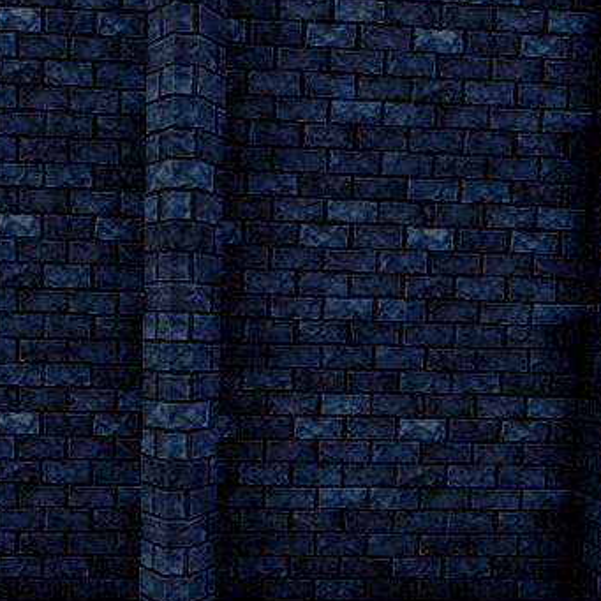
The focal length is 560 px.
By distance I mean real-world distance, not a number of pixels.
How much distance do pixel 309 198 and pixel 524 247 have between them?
5.76 ft

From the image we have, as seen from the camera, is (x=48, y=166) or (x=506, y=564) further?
(x=506, y=564)

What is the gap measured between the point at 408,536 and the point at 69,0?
486 centimetres

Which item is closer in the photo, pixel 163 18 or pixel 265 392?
pixel 163 18

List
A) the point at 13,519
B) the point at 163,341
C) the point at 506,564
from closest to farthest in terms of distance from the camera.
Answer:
1. the point at 163,341
2. the point at 13,519
3. the point at 506,564

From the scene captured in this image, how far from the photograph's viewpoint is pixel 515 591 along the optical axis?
4.59m

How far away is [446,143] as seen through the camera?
4.74 metres

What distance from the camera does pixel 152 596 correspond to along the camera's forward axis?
338 centimetres

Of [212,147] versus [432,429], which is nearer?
[212,147]

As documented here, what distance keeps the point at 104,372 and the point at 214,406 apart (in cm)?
109

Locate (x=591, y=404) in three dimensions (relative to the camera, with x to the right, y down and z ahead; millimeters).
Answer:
(2234, 853, 4649)

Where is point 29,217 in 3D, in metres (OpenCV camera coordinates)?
(-2.06, -0.61, 4.14)

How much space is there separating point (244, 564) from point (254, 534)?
0.84 ft

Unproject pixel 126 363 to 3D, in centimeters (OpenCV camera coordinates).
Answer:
(-136, 50, 418)

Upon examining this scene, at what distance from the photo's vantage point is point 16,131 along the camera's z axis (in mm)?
4172

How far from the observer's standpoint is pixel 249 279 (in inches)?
173

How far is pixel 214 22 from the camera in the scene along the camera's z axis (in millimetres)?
3727

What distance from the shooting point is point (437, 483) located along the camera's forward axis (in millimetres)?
4544

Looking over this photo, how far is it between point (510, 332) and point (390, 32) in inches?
98.1

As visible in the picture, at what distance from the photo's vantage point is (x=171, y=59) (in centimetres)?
358

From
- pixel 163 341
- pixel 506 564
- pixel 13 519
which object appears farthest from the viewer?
pixel 506 564

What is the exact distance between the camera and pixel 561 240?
191 inches

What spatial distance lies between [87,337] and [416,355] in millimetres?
2578
